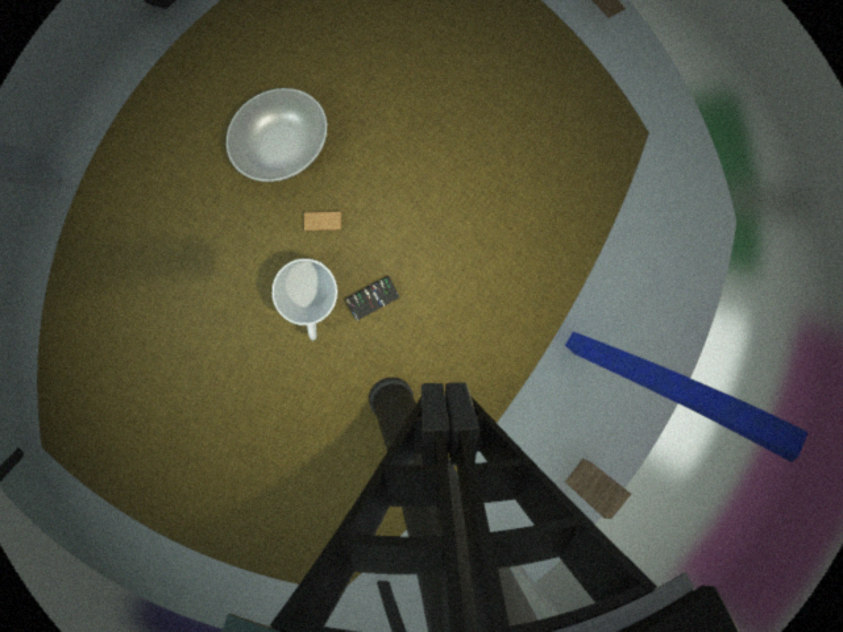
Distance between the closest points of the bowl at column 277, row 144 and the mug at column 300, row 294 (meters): 0.13 meters
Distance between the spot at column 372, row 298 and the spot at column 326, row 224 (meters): 0.15 meters
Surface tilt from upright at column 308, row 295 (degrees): 90°
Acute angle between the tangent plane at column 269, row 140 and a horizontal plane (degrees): 1°
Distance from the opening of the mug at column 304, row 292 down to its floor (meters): 0.09 meters
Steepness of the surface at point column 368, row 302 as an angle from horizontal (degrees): 0°
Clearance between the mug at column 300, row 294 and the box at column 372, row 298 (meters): 0.03 meters
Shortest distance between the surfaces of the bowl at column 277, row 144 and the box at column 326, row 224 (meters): 0.07 meters
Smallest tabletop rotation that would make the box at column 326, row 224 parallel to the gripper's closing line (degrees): 1°
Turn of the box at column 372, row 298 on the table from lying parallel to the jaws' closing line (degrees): 25°
